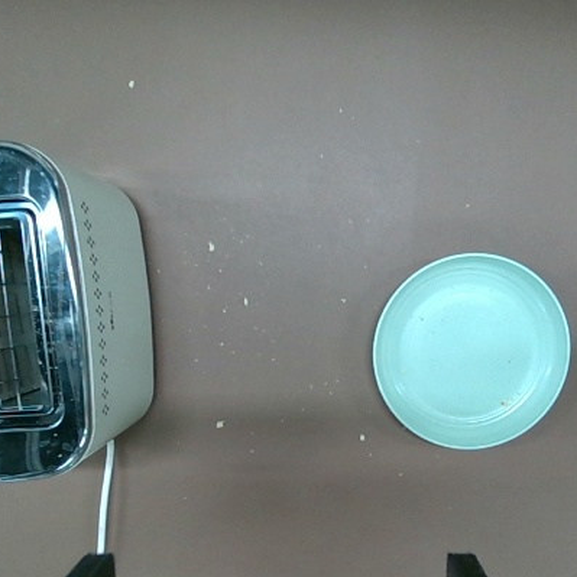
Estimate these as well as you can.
> If this photo were flipped horizontally, would the toaster @ (97, 320) appear on the left or right side of the gripper? Format: JSON
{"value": "right"}
> From which side should air be blown at the pale green plate @ (469, 350) to move it toward the photo's middle, right or left? Format: JSON
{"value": "right"}
> If the gripper's shell got scuffed by the toaster @ (97, 320), which side, right or left in the camera's view, would the scuff least likely be on? Format: JSON
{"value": "right"}
